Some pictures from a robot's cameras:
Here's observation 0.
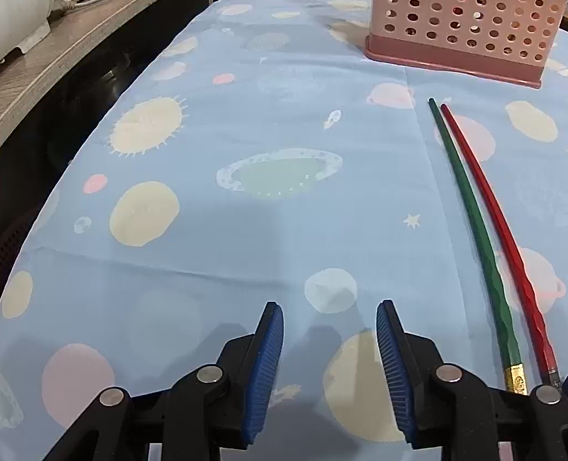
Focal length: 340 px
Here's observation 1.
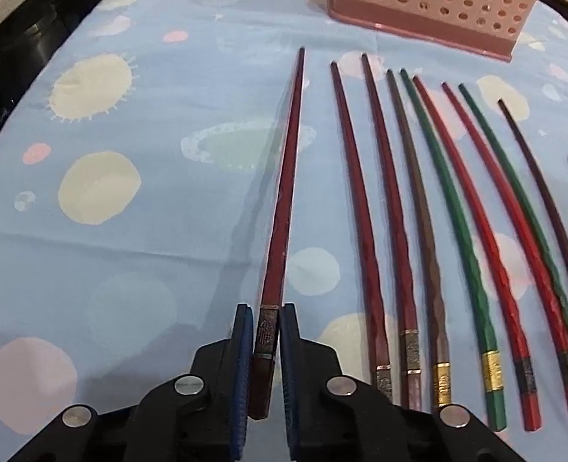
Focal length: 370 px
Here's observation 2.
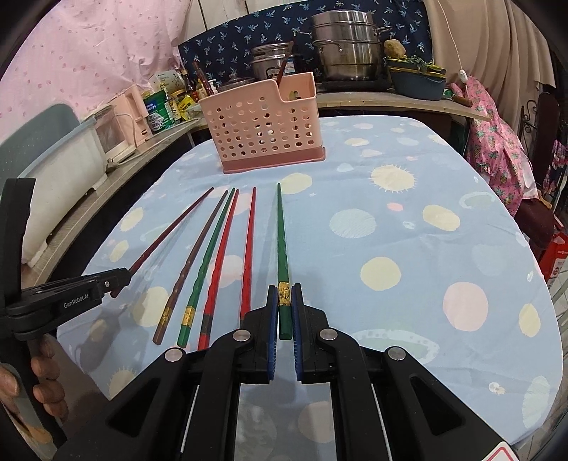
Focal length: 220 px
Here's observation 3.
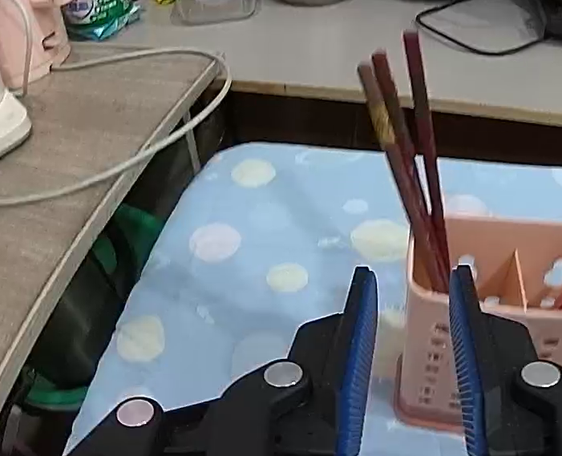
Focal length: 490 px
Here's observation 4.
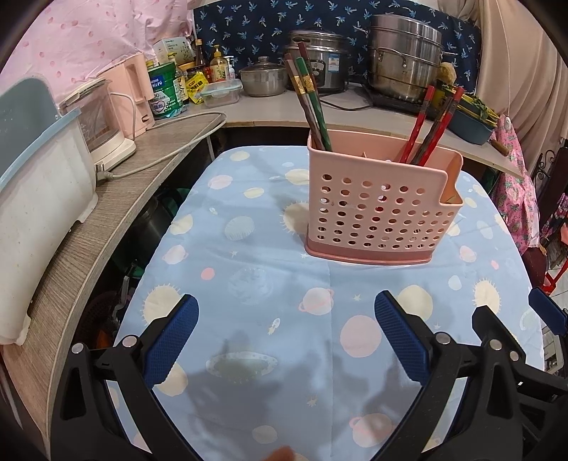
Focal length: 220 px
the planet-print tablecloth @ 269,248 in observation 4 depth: 0.293 metres.
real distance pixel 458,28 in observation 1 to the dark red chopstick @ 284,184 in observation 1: 0.228 metres.
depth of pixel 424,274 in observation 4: 0.246 metres.
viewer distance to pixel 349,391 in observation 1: 0.074 metres.
